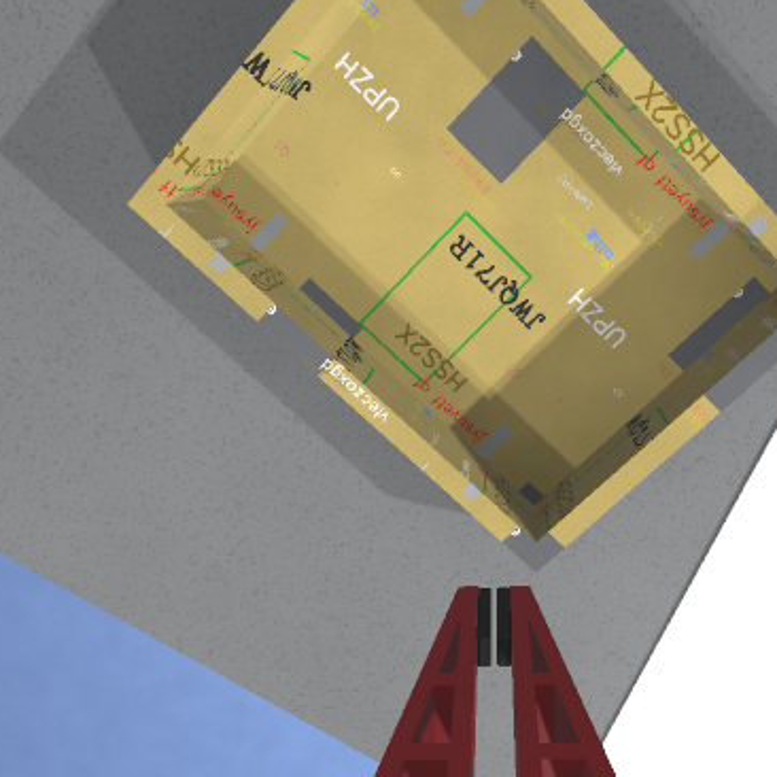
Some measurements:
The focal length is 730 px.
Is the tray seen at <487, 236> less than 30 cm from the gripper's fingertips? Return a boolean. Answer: True
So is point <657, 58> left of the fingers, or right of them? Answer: Point <657, 58>? right.
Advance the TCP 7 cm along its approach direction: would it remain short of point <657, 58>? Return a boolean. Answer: True
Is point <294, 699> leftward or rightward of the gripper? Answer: I'd say left.
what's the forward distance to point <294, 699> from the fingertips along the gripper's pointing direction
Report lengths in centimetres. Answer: Roughly 12.2 cm.
